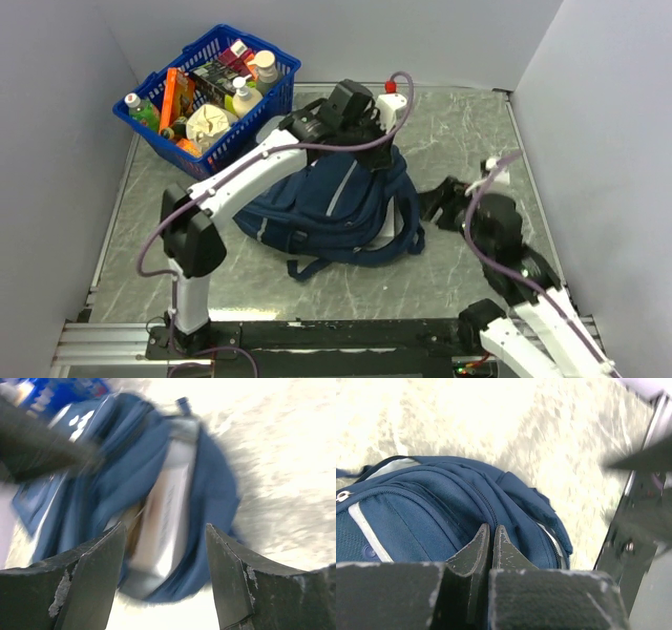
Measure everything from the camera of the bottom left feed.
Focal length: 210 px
### Along the approach vector, what's the offset from the TCP to the pale flat box at (168, 509)? No need to be exact. Tell me briefly.
Roughly 7 centimetres ahead of the tips.

### In this picture, the student bag at (215, 483) is left of the gripper or right? Tell me briefly.
I'd say right.

### how far do I still have to push forward to be even with the student bag at (215, 483)
No need to be exact. Tell me briefly.
Something like 12 centimetres.

